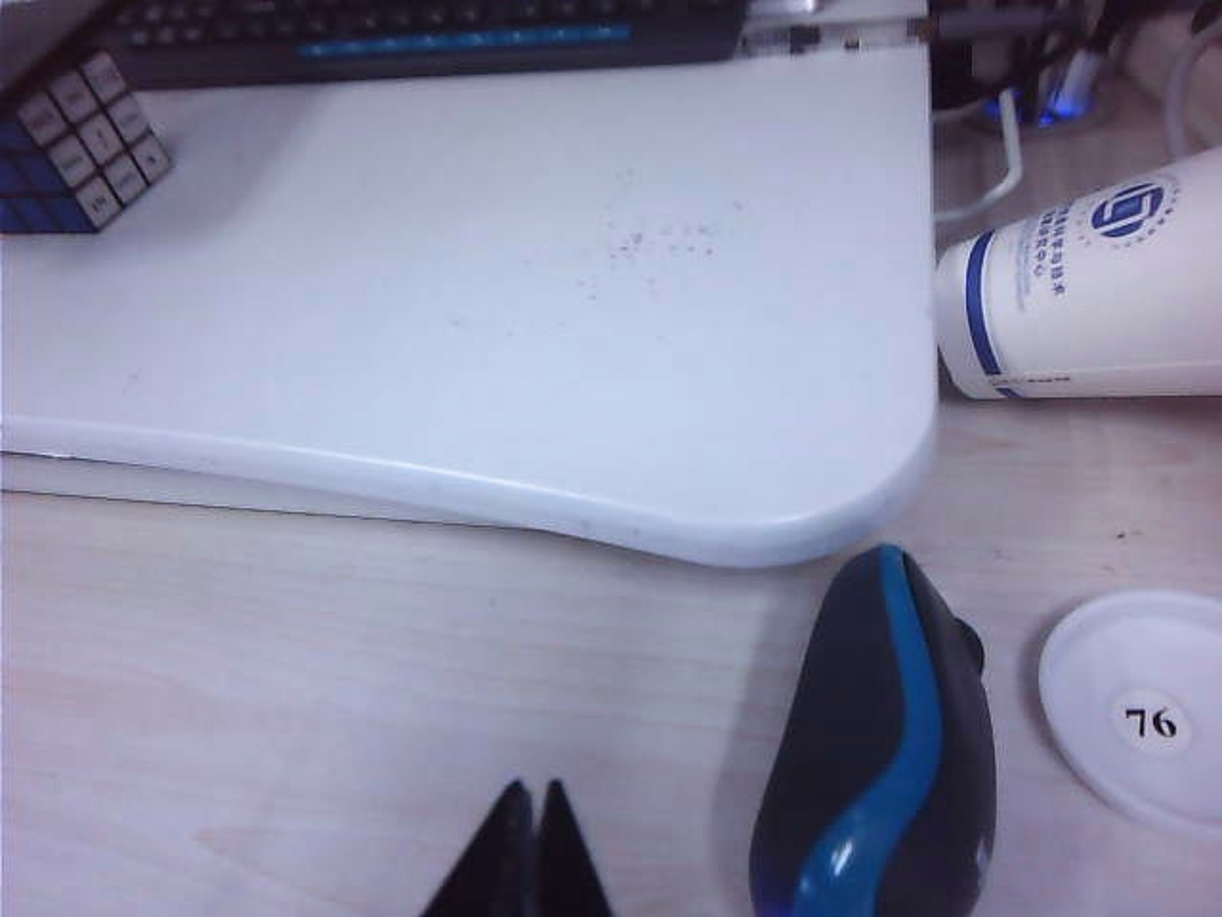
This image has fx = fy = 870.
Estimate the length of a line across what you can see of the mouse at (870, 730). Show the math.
Real span ≈ 4.3 cm
Edges: (785, 730), (991, 730)
Span in pixels = 991 - 785 = 206 px
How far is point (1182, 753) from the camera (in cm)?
20.9
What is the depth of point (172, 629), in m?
0.29
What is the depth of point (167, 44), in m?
0.49
